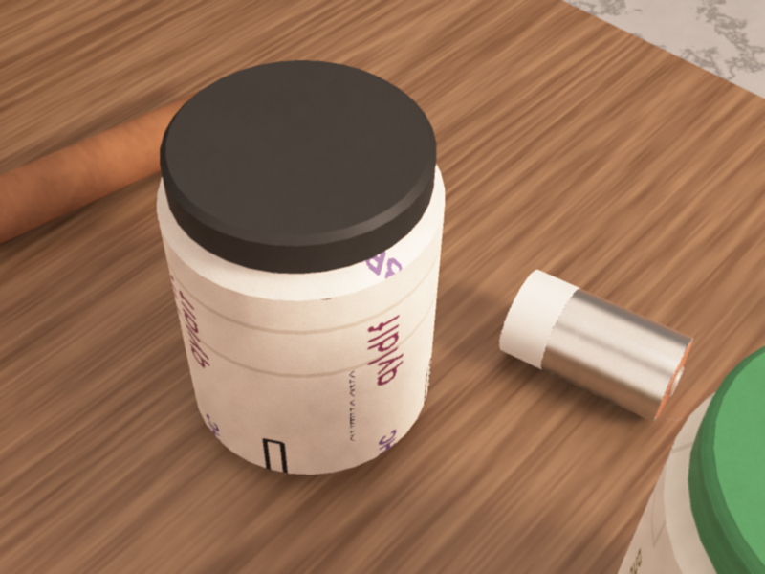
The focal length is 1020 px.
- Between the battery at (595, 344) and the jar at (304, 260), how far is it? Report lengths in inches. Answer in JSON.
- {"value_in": 5.1}
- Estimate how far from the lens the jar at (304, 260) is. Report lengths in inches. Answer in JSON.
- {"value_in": 10.6}
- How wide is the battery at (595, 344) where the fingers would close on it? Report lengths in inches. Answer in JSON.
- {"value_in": 1.3}
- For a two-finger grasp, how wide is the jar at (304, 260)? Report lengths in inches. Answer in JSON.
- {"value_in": 3.1}
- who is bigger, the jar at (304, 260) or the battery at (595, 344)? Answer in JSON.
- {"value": "jar"}
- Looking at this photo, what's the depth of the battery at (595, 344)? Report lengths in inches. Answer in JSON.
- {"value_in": 13.9}
